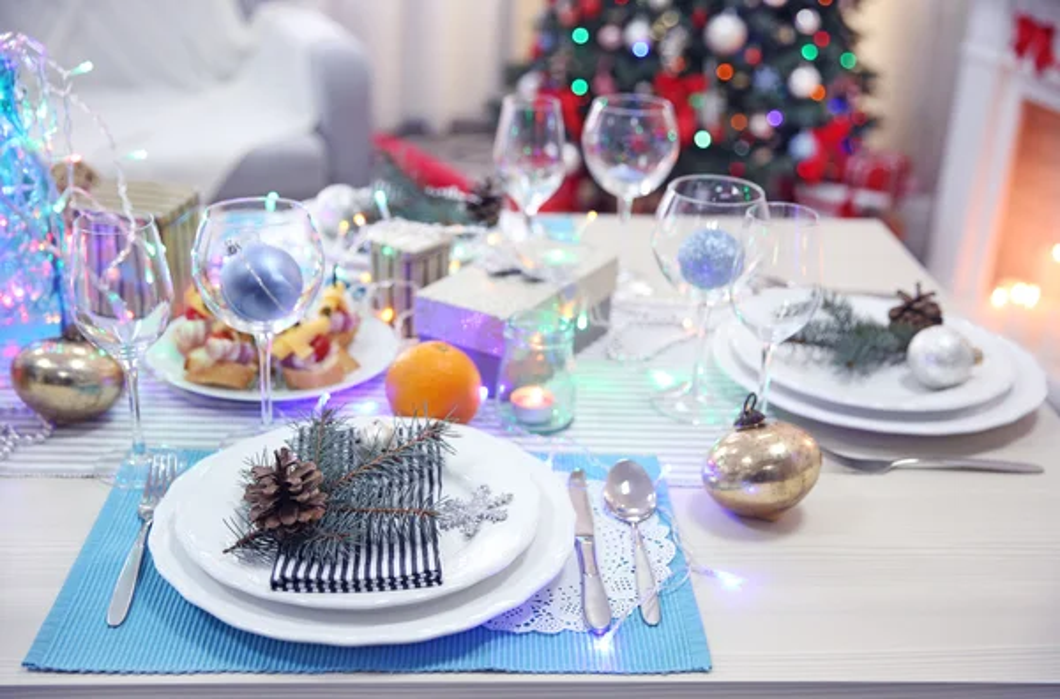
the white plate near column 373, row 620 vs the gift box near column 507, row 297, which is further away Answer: The gift box.
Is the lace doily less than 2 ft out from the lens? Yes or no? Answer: No.
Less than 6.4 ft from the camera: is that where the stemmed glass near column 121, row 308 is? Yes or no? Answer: Yes.
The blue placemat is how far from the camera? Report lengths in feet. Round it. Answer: 4 ft.
